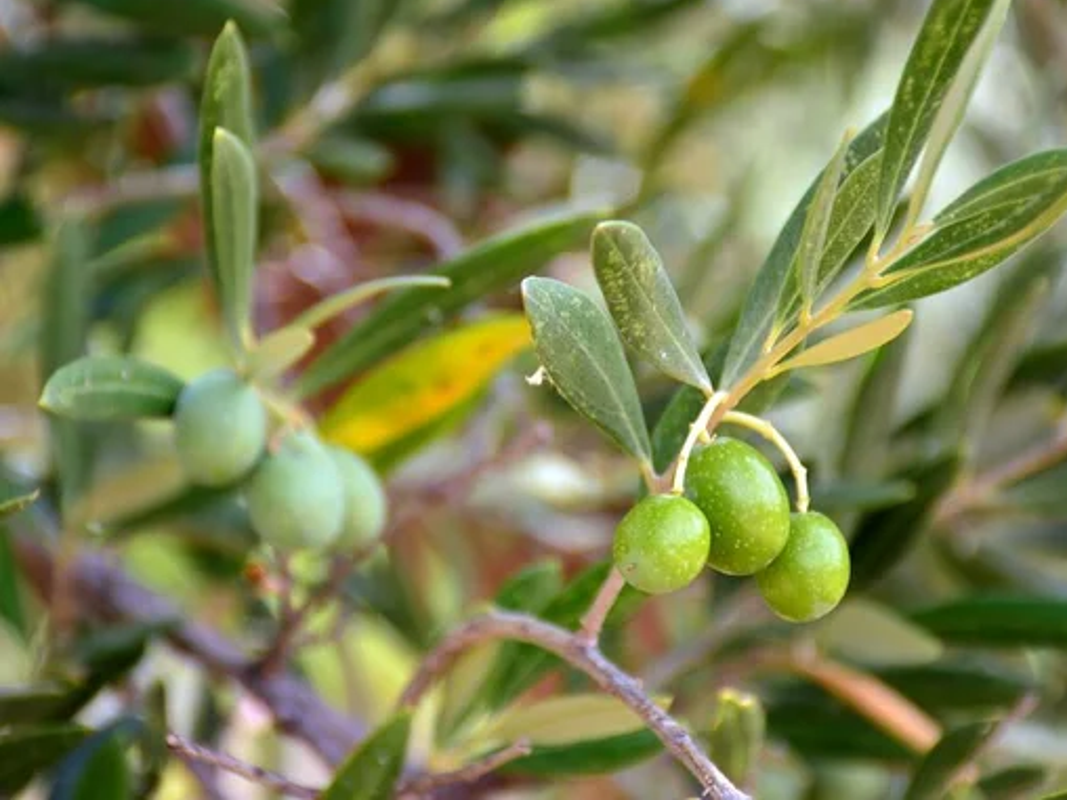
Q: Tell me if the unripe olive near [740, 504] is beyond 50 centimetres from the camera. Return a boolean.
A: False
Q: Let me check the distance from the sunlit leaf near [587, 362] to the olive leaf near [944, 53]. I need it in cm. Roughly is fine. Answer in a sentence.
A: The distance from the sunlit leaf near [587, 362] to the olive leaf near [944, 53] is 7 centimetres.
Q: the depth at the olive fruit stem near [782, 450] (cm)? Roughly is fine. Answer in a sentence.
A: The camera is separated from the olive fruit stem near [782, 450] by 30 centimetres.
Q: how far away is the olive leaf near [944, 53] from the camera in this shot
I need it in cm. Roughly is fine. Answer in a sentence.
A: In camera coordinates, the olive leaf near [944, 53] has a depth of 29 centimetres.
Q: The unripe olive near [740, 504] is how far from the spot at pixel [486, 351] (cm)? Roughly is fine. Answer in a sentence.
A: The direct distance between the spot at pixel [486, 351] and the unripe olive near [740, 504] works out to 11 centimetres.
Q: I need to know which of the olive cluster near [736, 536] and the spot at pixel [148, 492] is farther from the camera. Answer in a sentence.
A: Of the two, the olive cluster near [736, 536] and the spot at pixel [148, 492], the farther is the spot at pixel [148, 492].
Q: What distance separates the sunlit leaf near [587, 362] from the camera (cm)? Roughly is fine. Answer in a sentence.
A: Looking through the camera, the sunlit leaf near [587, 362] is about 30 centimetres away.
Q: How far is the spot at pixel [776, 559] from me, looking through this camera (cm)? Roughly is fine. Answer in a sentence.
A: From where the picture was taken, the spot at pixel [776, 559] is about 30 centimetres away.
